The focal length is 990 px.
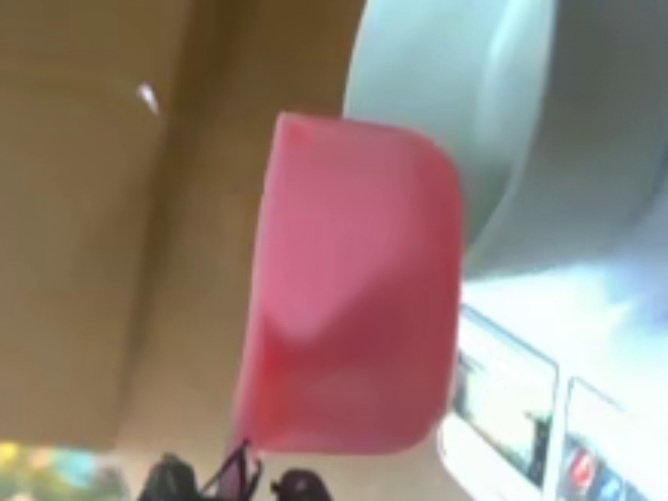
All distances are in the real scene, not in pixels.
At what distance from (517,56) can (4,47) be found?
80.7cm

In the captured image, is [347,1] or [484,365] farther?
[347,1]

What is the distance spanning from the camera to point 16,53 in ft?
3.283

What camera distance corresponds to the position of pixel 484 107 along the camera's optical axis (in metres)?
0.323

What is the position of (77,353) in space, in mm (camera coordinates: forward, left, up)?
(1086, 285, -113)

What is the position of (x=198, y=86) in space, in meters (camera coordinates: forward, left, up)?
(0.950, 0.133, 0.161)

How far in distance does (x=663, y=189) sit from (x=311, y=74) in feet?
1.354

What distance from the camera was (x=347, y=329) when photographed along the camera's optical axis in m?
0.105

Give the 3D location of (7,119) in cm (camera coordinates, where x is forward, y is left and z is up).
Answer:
(101.2, 34.6, 13.8)

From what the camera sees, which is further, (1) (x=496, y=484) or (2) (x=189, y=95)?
(2) (x=189, y=95)

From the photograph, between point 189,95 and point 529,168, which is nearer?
point 529,168

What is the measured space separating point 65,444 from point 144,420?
187 mm

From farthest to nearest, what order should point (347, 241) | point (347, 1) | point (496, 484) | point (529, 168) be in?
point (347, 1), point (496, 484), point (529, 168), point (347, 241)

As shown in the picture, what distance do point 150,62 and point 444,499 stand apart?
747 millimetres

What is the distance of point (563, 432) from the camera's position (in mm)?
308

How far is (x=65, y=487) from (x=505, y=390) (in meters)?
2.717

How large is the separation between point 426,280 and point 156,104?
3.230 feet

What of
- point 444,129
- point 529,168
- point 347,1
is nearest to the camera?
point 529,168

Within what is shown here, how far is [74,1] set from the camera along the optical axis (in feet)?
3.307

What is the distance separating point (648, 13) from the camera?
0.767 feet

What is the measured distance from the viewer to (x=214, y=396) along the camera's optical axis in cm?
74.0

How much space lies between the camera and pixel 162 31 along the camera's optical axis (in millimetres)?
1043

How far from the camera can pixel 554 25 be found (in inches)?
8.41
